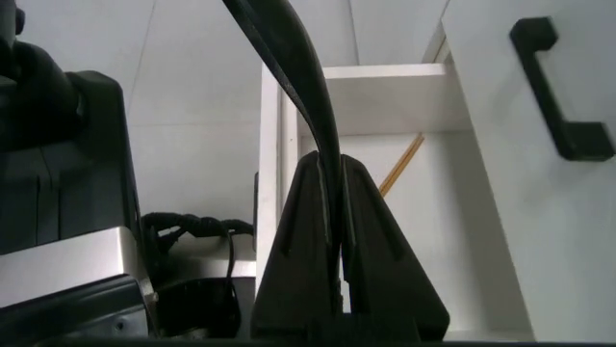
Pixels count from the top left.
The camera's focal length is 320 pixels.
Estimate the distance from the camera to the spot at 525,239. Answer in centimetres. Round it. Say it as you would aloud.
twenty-three centimetres
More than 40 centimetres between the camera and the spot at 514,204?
no
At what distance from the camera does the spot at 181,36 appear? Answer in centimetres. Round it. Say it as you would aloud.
one hundred centimetres
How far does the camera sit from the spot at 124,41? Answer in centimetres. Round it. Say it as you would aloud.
ninety-seven centimetres
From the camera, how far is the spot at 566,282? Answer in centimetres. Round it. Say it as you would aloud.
nineteen centimetres
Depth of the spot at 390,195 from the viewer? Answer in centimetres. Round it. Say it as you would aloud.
forty-six centimetres
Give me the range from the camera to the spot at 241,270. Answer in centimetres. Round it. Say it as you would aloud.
fifty-three centimetres
